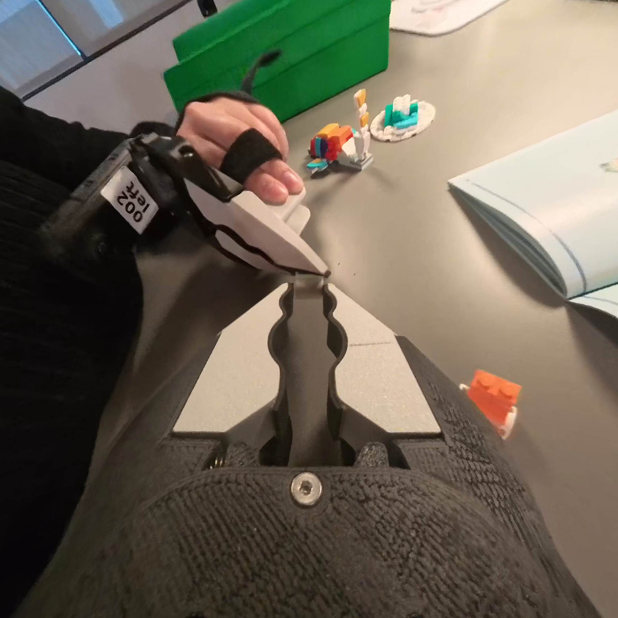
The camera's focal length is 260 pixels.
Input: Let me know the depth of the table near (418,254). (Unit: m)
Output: 0.188 m
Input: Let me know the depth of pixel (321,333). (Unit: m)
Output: 0.180 m
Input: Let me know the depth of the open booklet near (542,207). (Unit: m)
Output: 0.158 m
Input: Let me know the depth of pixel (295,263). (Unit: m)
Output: 0.151 m
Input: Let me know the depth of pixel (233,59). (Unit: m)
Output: 0.283 m
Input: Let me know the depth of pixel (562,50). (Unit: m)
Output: 0.256 m
